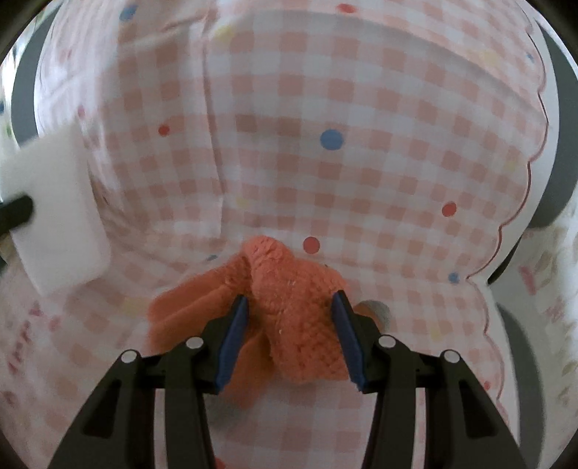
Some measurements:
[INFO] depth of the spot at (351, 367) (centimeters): 7
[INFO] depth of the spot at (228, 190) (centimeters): 18
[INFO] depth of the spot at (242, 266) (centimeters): 13
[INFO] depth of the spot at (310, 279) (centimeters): 12
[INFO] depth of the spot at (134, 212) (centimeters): 19
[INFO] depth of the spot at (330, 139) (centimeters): 14
